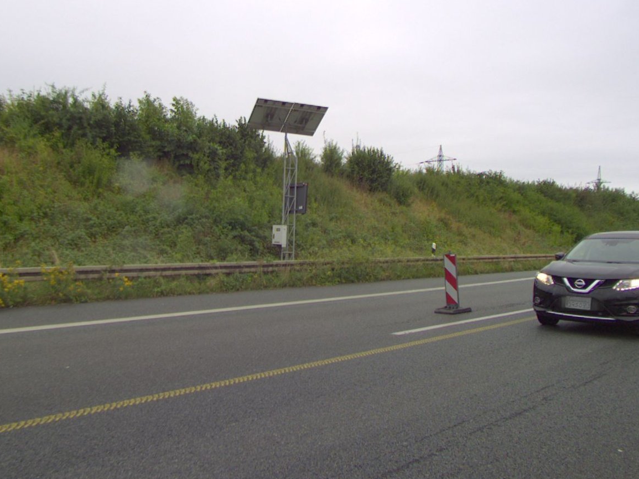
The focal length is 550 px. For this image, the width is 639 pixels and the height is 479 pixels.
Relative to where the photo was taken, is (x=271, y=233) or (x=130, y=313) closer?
(x=130, y=313)

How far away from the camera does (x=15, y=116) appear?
20122 mm

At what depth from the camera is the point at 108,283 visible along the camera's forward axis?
12.8m

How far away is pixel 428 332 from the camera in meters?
8.96

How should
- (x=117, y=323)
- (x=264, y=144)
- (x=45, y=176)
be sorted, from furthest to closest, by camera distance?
(x=264, y=144)
(x=45, y=176)
(x=117, y=323)

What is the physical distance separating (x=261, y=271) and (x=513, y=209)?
35776mm

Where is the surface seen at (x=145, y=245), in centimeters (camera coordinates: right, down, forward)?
(-565, 20, 1732)

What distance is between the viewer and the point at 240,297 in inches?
521

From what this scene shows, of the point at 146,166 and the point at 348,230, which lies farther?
the point at 348,230

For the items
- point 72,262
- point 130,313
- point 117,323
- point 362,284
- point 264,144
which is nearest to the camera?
point 117,323

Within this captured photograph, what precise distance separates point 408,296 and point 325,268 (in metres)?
4.17

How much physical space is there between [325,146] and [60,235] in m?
22.1

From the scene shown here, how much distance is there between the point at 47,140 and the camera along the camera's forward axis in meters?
20.9

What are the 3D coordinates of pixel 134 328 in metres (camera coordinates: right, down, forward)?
(-2.98, 1.38, 8.58)

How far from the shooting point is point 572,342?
842 cm

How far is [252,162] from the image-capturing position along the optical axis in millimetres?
27290

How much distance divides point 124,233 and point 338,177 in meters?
19.7

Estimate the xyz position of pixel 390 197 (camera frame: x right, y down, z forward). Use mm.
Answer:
(4433, -2607, 35977)

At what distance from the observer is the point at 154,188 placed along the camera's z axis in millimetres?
22594

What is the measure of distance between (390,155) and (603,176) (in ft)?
164

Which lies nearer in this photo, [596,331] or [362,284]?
[596,331]

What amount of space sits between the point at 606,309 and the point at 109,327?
779cm

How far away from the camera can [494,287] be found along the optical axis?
57.9 ft
